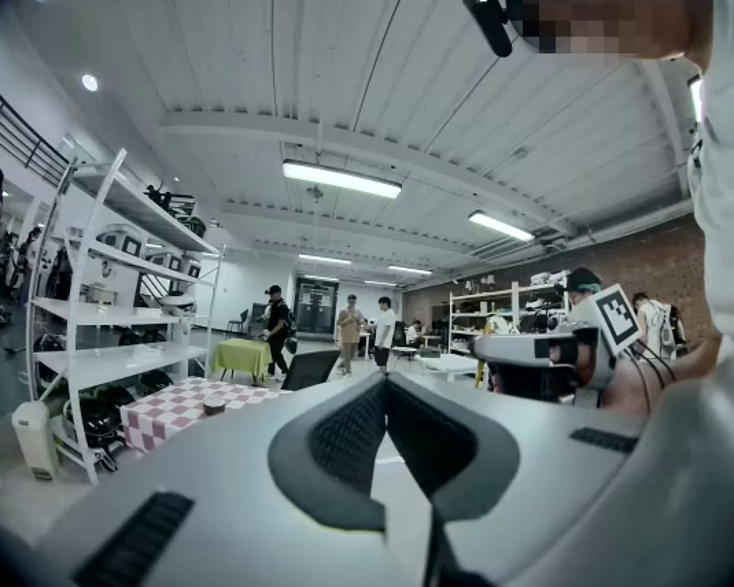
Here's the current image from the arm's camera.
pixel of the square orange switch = Square orange switch not found.
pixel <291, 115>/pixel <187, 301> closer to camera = Pixel <291, 115>.
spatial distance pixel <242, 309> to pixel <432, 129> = 608 centimetres.
